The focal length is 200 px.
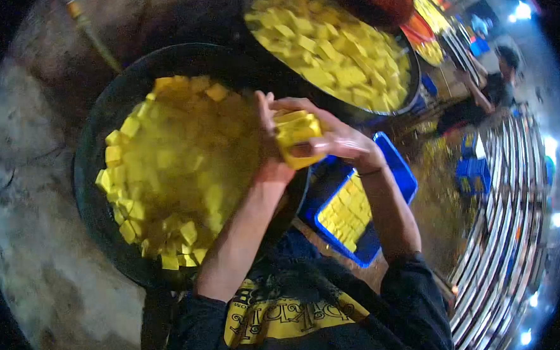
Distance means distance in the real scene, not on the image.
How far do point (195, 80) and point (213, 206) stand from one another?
36.1 cm

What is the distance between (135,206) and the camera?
41.7 centimetres

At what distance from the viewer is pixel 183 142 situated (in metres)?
0.482

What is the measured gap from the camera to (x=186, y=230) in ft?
1.426

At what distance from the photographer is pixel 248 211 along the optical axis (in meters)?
0.268

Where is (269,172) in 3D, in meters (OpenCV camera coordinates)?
(-0.014, -0.003, 0.271)

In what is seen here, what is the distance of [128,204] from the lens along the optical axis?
41.1 cm

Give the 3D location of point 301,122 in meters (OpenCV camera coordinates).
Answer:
(0.028, -0.069, 0.251)

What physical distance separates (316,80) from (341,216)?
0.598m

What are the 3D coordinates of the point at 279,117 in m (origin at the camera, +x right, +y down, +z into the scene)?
(-0.001, -0.080, 0.264)

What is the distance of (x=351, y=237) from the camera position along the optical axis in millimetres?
810

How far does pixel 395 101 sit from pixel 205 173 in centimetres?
54.5

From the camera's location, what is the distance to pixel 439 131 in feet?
5.781

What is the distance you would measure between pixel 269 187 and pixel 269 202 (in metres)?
0.024

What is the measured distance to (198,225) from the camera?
45.8cm

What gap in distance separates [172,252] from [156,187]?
17.9 cm

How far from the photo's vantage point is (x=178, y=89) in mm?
466
